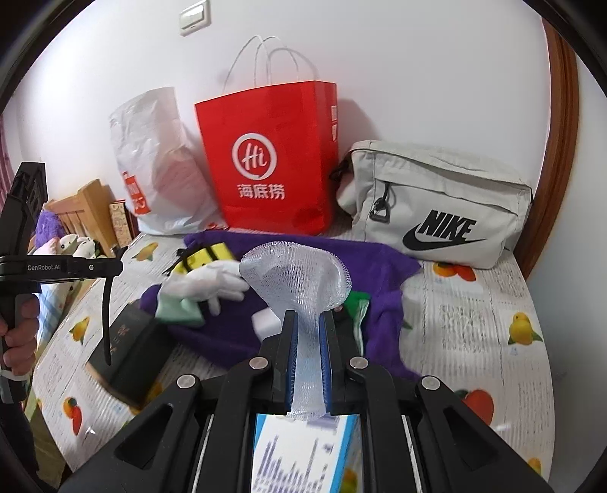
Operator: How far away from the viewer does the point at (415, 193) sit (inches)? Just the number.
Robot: 12.3
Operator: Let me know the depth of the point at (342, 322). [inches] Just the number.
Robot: 10.6
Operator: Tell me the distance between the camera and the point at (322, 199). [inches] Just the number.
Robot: 15.1
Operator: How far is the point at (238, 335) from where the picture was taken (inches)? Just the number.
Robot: 11.0
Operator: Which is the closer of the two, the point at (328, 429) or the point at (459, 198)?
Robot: point at (328, 429)
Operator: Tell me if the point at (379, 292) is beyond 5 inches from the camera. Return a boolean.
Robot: true
